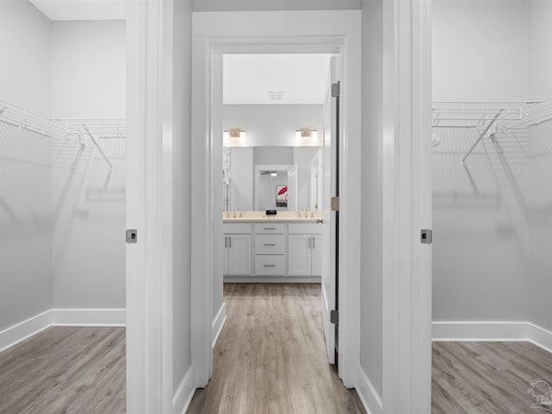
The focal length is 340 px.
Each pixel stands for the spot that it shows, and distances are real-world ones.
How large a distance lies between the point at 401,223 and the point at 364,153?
0.63 meters

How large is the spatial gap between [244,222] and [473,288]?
2727mm

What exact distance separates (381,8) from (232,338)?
2.35m

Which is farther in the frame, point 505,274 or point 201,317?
point 505,274

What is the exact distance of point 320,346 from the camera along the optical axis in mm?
2499

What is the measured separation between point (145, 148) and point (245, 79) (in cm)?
304

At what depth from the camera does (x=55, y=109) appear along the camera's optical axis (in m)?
2.94

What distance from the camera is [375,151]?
166 centimetres

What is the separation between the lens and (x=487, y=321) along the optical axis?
265cm

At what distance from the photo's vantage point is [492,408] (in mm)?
1735

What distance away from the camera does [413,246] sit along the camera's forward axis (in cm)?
134

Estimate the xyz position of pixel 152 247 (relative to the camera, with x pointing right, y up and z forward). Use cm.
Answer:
(-49, -16, 135)

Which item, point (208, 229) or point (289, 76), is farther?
point (289, 76)

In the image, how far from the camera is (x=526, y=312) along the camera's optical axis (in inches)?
104

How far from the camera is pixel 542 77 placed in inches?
99.1

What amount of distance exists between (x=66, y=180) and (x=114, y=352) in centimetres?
151

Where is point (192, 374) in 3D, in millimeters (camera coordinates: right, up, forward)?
(-452, -909, 1846)

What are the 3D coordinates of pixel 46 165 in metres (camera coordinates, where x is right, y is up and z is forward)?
(-1.93, 0.35, 2.84)

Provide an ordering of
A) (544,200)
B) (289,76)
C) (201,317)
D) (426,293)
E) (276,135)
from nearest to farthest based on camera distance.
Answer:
(426,293) < (201,317) < (544,200) < (289,76) < (276,135)

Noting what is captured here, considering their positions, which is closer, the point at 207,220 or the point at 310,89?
the point at 207,220

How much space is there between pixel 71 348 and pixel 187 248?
1.43m

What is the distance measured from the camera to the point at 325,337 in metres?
2.62

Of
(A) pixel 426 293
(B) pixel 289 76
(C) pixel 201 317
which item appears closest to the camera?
(A) pixel 426 293
